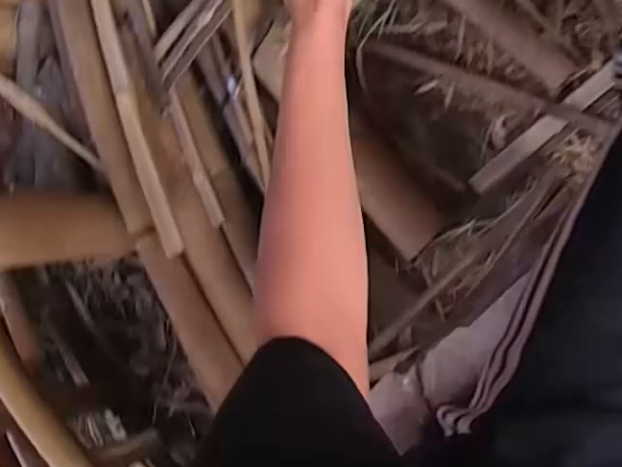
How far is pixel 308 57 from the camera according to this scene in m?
0.40

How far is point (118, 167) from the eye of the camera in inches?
33.30

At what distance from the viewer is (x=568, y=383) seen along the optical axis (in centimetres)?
33.6

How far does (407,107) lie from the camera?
779mm

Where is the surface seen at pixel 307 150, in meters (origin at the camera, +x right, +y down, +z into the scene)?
(-0.003, -0.055, 0.399)

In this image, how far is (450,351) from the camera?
50.1cm

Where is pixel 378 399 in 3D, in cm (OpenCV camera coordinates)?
(5.6, 15.3, 53.0)

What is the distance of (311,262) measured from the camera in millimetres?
388

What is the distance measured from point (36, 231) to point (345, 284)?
0.90 meters

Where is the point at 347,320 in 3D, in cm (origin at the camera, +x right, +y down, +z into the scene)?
(2.3, 5.8, 39.2)

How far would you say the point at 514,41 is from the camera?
67.1 centimetres

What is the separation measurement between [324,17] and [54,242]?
843 mm

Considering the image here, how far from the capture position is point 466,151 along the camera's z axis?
736 mm

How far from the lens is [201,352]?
0.84 m
